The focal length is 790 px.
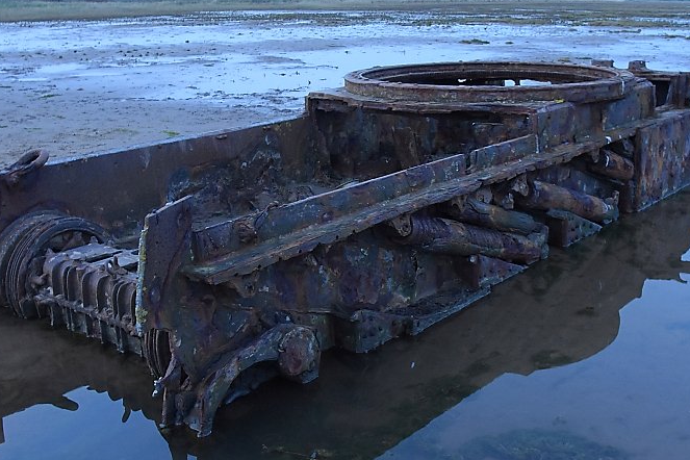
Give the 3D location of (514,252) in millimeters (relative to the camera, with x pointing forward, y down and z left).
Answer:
(5369, 156, -1172)

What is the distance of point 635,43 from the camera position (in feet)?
92.6

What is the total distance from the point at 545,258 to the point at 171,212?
134 inches

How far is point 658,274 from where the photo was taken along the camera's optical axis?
563cm

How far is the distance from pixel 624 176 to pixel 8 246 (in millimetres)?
4768

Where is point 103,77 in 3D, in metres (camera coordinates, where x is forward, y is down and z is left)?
(18.63, -3.53, 5.54)

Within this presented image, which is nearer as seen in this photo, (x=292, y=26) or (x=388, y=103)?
(x=388, y=103)

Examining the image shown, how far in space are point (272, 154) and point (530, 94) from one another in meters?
2.18

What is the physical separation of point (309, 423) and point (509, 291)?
206 centimetres

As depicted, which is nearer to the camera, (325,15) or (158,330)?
(158,330)

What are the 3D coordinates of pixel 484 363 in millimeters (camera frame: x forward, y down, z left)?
(4287, 732, -764)

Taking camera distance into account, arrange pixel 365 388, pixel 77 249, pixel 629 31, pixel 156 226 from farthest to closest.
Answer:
1. pixel 629 31
2. pixel 77 249
3. pixel 365 388
4. pixel 156 226

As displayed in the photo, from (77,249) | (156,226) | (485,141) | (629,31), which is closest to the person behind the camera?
(156,226)

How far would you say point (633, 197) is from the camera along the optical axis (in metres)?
6.86

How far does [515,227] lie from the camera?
5400 millimetres

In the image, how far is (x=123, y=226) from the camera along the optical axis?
5.45m

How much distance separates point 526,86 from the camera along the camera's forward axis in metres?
6.60

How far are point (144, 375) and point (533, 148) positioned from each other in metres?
3.07

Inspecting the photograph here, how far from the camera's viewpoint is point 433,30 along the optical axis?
3682 centimetres

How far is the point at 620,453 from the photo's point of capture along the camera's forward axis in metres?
3.40

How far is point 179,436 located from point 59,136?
311 inches

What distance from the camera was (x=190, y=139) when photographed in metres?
5.71

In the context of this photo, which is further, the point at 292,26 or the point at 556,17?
the point at 556,17
